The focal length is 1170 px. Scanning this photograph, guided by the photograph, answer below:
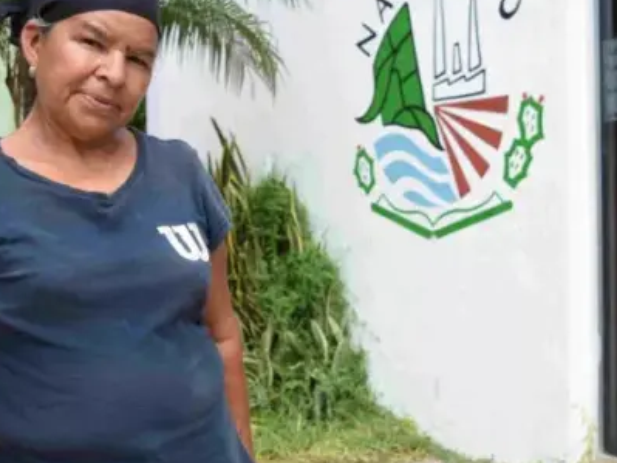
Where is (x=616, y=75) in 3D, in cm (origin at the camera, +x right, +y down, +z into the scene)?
(137, -70, 518)

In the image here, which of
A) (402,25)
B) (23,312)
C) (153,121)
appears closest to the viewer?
(23,312)

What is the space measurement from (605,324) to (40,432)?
371 centimetres

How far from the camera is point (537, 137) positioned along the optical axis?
5.31 metres

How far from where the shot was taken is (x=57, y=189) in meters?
1.96

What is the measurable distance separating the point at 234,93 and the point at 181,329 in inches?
232

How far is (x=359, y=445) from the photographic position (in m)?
6.04

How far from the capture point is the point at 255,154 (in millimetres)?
7608

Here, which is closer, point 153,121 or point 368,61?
point 368,61

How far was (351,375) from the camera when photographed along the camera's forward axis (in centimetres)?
657

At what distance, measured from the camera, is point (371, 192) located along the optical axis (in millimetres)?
6524

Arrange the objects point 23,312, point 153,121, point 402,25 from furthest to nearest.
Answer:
point 153,121
point 402,25
point 23,312

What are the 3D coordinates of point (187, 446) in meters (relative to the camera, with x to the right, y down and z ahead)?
(-0.21, 0.37, 2.02)

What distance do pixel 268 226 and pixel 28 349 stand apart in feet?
16.9

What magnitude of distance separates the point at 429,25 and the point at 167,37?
84.4 inches

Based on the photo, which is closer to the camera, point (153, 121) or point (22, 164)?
point (22, 164)

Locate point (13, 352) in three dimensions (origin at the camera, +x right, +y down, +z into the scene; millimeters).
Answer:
(-481, 197, 1942)

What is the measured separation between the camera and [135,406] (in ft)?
6.37

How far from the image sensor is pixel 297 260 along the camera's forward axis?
686cm

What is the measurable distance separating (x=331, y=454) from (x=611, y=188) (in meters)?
1.93

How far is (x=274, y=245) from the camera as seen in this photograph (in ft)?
23.1

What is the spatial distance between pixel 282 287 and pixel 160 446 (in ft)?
15.9

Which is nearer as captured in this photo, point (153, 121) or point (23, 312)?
point (23, 312)
